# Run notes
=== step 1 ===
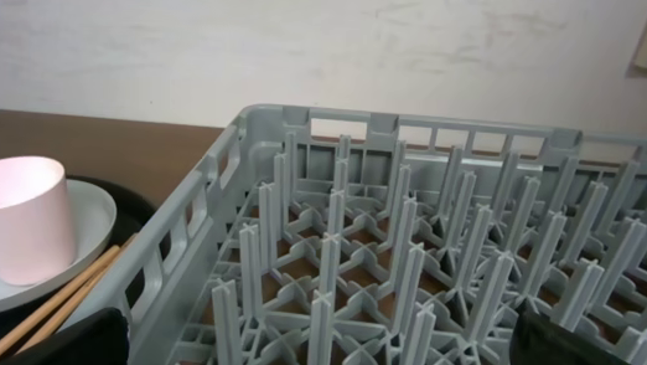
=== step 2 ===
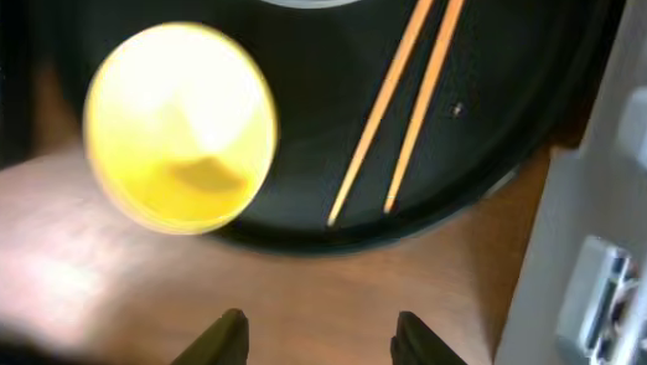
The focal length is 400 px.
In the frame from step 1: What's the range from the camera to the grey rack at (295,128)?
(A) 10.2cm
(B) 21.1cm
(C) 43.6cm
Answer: C
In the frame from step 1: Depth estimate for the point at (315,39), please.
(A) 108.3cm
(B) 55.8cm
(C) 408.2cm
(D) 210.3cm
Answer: B
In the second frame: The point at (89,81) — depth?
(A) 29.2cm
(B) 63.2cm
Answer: A
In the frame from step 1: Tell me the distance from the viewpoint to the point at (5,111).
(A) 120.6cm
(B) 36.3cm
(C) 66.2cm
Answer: C
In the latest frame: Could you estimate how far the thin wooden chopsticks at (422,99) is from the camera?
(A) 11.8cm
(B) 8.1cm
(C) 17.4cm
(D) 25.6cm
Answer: D
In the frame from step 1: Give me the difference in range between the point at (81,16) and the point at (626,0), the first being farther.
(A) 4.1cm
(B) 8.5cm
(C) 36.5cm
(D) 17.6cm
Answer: B
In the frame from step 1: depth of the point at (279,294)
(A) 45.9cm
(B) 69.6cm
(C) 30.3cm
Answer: C
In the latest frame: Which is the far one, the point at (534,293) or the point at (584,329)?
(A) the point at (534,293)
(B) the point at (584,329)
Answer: A
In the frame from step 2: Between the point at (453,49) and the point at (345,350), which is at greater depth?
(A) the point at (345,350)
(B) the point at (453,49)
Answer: A
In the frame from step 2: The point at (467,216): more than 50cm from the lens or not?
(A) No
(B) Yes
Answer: A
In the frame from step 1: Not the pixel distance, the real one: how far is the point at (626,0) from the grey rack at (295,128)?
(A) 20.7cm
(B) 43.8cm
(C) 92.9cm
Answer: B
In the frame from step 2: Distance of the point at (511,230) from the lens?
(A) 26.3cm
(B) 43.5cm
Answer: A
